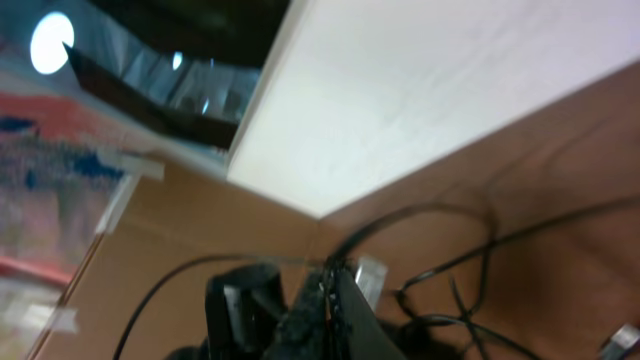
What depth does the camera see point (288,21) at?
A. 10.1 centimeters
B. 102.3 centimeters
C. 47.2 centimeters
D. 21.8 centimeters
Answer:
C
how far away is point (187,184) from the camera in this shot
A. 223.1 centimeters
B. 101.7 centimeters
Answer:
B
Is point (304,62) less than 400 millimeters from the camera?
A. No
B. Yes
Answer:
A
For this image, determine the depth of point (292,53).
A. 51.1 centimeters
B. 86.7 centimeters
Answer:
A
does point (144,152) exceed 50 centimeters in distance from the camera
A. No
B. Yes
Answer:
B
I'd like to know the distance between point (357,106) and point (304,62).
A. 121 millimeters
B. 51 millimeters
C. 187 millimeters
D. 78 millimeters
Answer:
A
